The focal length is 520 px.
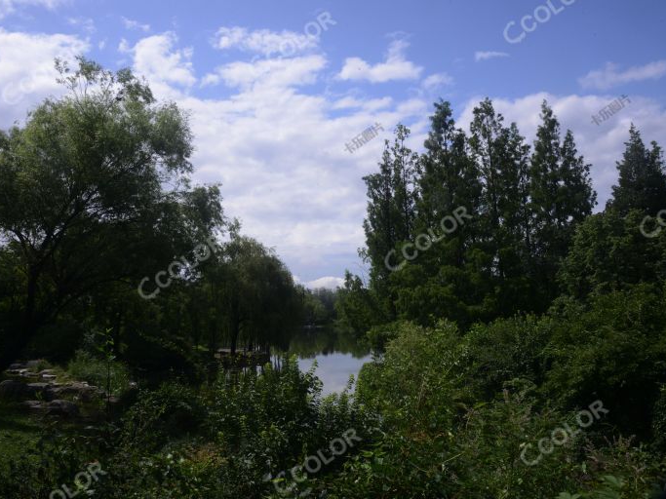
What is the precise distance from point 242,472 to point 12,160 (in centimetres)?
1443

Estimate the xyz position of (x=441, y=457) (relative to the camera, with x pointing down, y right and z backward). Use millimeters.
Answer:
(1688, 877, -4216)

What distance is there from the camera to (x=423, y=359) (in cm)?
1060

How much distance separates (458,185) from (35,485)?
23.6 m

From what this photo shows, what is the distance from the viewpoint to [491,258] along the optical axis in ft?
76.1

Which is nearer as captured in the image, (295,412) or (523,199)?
(295,412)

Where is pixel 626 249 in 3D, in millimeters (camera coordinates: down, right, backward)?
(20, 11228, -19902)

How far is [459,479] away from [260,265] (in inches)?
1129

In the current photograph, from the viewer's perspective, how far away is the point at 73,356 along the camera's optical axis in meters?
26.1

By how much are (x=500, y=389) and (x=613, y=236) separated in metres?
11.5

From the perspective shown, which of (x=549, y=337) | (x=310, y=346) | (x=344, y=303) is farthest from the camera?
(x=310, y=346)

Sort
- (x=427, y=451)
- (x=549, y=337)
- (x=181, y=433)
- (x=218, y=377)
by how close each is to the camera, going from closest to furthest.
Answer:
(x=427, y=451)
(x=218, y=377)
(x=181, y=433)
(x=549, y=337)

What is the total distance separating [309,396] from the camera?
6945 mm

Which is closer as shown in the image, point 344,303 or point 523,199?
point 523,199

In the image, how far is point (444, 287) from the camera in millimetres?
22552

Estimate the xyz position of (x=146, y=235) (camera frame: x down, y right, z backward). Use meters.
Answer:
(-0.44, -5.80, -16.18)

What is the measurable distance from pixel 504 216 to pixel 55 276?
811 inches

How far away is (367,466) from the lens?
13.5 ft

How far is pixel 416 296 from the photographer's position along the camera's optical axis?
76.2 ft

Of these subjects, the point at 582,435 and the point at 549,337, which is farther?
the point at 549,337

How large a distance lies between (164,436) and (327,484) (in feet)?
14.6

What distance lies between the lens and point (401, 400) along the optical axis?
7.43m

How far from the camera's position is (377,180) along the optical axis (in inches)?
1244
